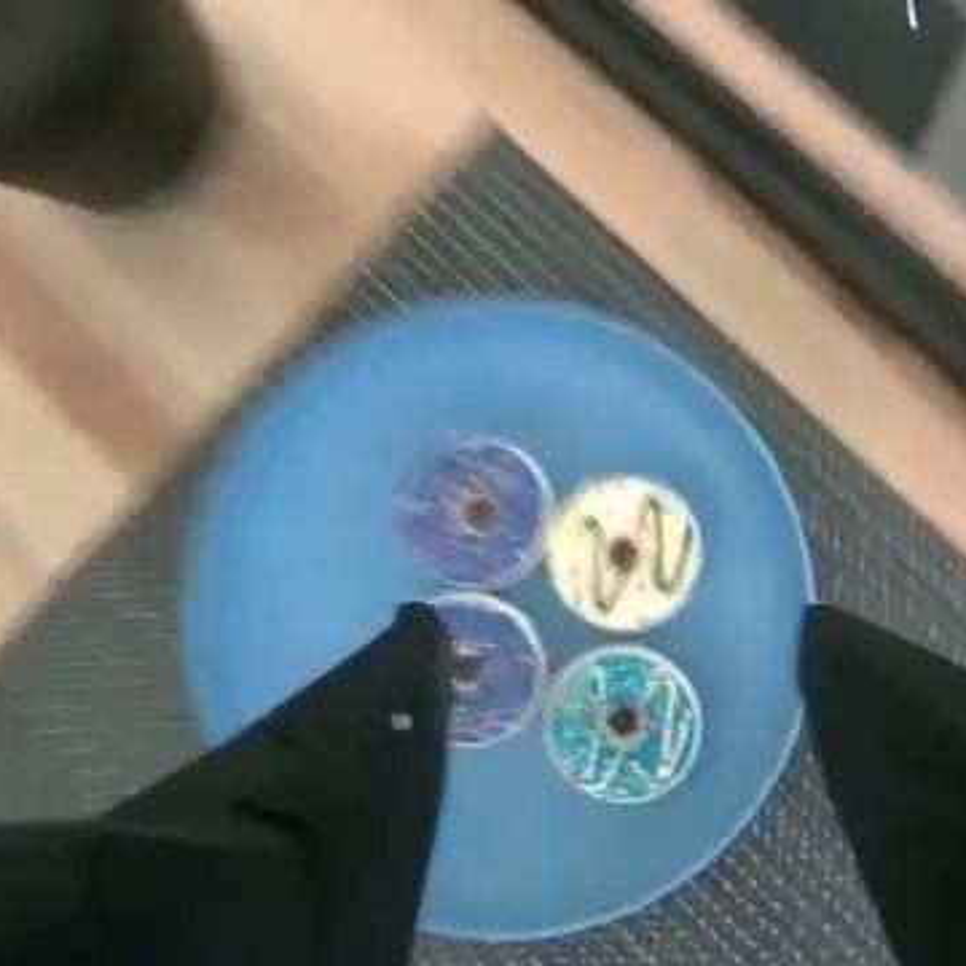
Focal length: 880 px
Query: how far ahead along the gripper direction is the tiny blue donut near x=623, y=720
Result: Something like 5.4 inches.
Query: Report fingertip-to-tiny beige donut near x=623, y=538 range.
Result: My estimate: 6.7 inches.
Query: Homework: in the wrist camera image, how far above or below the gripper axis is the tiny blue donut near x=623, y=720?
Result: Shift 4.3 inches down to line up.
